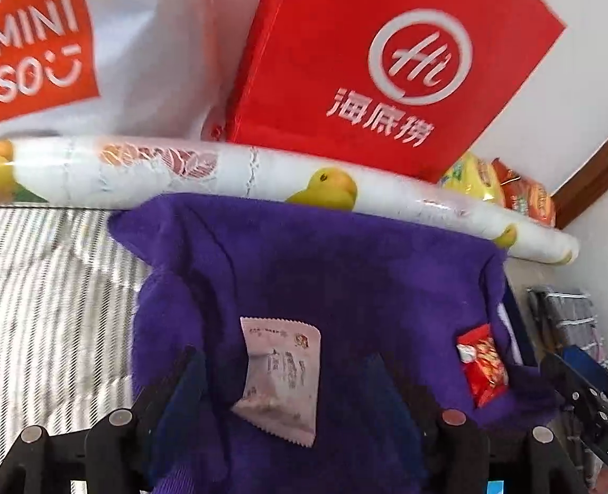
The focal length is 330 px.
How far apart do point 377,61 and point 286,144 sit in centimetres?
10.3

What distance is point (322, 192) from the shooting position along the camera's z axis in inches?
8.99

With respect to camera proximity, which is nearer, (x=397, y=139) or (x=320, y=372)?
(x=320, y=372)

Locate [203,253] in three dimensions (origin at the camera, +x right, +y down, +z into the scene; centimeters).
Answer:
(-6.3, 0.3, 19.8)

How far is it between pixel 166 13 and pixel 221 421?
0.228m

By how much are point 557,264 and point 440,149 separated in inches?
14.87

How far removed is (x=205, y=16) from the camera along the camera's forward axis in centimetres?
17.2

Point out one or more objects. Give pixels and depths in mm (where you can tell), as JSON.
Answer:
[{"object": "pale packet", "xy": [282, 379], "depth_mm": 165}, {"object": "striped bed cover", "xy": [2, 316]}, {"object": "white MINISO bag", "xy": [44, 35]}]

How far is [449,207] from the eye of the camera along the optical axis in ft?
0.919

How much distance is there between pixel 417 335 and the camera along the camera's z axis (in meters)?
0.247

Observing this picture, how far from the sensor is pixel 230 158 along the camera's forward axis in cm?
20.1

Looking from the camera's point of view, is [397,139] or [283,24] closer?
[283,24]

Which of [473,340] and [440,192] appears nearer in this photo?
[473,340]

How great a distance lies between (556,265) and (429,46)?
19.25 inches

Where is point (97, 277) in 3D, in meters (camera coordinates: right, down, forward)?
(-0.133, 0.018, 0.179)

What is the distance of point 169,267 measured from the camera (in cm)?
15.8

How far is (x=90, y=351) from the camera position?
15.2cm

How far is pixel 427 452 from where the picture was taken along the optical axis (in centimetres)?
6.2
